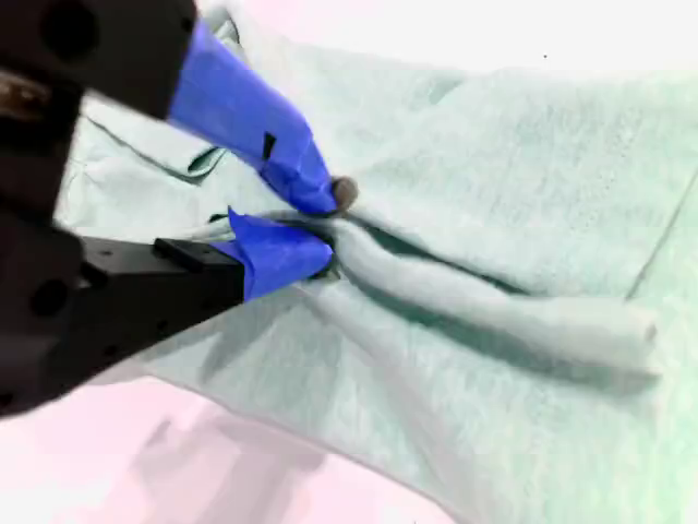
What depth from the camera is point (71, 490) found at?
0.177m

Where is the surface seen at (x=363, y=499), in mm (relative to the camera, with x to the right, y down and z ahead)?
(-3, 78, 137)

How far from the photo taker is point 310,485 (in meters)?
0.145

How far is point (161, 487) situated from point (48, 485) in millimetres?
53

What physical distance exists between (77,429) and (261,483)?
89 millimetres

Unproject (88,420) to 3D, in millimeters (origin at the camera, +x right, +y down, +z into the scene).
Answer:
(-111, 73, 189)

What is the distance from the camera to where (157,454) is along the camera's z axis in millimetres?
171

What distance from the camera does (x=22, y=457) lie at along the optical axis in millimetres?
192

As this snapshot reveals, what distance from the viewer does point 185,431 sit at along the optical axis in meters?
0.170

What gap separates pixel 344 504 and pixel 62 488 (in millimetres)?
114

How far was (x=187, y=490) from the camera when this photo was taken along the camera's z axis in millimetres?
160

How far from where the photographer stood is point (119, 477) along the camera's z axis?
172mm

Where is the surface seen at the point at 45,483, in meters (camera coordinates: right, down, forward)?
(-0.124, 0.096, 0.182)

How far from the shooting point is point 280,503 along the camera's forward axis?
0.145 m

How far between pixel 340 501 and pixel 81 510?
0.102 meters

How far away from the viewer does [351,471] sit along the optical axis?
0.142 meters
